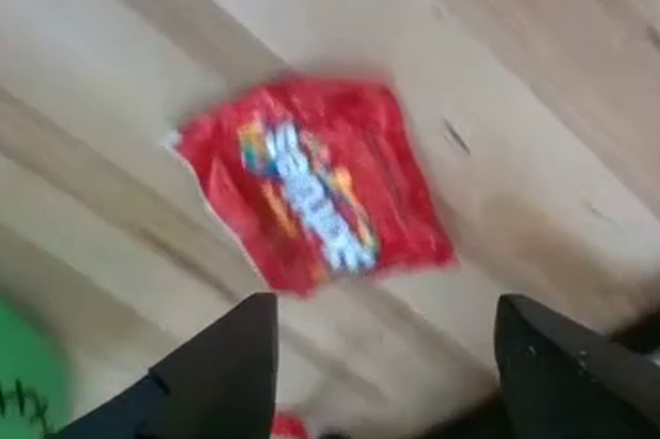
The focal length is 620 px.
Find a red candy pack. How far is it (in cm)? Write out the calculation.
Position in the image: (299, 158)
Edge pixels: (271, 84), (342, 274)
Size in pixels = √((342 - 271)² + (274 - 84)²) = 203 px
Physical size ≈ 7.0 cm
Distance = focal length · physical size / size in pixels = 620 · 7.0 / 203 = 21.4 cm
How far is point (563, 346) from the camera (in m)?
0.084
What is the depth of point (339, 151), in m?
0.193
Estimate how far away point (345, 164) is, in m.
0.195
